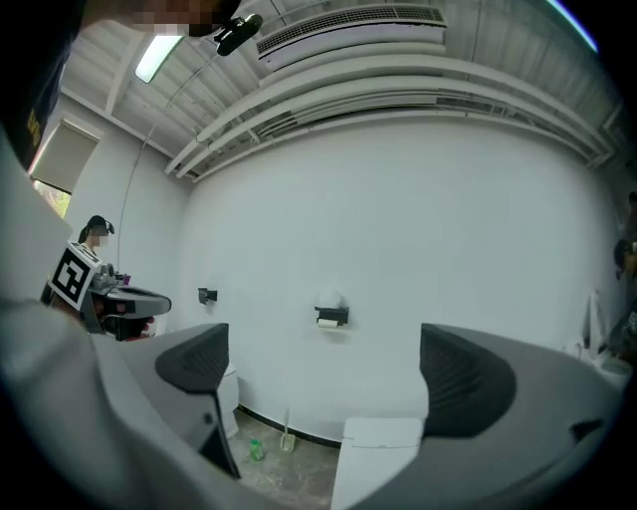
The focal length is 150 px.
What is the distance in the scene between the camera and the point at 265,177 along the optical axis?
3.935 feet

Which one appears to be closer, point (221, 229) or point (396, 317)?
point (396, 317)

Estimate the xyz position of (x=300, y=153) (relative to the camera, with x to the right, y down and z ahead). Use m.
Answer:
(-0.160, -0.838, 1.123)

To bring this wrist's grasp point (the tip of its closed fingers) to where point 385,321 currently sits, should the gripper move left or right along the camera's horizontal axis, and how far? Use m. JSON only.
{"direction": "right", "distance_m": 0.349}

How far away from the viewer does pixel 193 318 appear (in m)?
1.218

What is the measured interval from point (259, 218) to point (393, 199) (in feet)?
3.150

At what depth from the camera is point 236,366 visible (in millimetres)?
938

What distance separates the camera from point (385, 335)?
0.683 metres

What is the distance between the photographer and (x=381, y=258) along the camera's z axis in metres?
0.767

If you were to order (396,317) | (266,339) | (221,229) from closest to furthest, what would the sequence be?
1. (396,317)
2. (266,339)
3. (221,229)

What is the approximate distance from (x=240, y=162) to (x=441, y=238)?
1.947 meters

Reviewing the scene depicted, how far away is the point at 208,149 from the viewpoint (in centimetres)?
115.1

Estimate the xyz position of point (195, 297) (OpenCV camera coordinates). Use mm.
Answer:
(-1264, 449, 1250)

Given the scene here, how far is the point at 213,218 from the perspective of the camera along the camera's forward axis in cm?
136.6

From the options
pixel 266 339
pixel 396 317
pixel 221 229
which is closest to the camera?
pixel 396 317

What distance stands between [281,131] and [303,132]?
275 mm

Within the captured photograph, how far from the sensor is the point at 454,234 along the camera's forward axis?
649mm

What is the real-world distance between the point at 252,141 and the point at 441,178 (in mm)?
1667

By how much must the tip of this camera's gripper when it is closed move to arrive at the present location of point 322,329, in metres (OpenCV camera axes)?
(0.029, 0.375, 0.689)

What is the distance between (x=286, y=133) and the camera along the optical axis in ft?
3.589

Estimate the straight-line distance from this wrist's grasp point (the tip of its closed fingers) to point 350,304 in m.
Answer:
0.726

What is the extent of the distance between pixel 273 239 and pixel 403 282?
2.816 feet

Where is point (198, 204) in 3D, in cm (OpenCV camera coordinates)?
(-155.6, -63.0, 158.3)

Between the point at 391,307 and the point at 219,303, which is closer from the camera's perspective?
the point at 391,307

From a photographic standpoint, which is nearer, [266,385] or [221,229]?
[266,385]

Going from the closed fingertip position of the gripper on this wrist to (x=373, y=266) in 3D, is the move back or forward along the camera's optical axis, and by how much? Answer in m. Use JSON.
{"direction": "forward", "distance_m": 0.667}

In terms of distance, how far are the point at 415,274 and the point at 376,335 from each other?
14.70 inches
